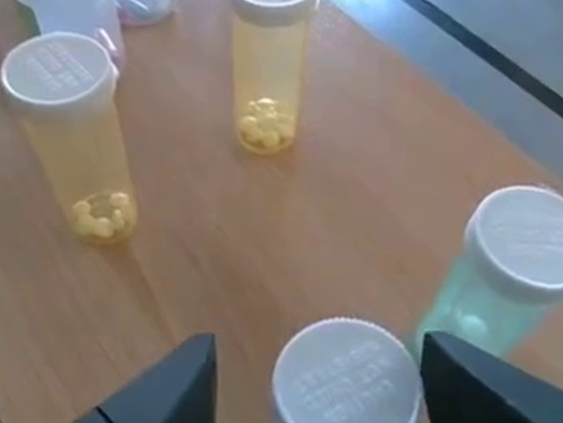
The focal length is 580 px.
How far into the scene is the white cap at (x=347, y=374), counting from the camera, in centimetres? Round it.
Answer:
10 cm
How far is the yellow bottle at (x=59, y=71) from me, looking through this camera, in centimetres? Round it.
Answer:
14 cm
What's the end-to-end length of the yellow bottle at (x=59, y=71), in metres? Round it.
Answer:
0.07 m
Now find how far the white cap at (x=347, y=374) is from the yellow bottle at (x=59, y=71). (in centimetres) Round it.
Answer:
10 cm
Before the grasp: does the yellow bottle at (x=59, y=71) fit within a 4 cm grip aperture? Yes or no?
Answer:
yes
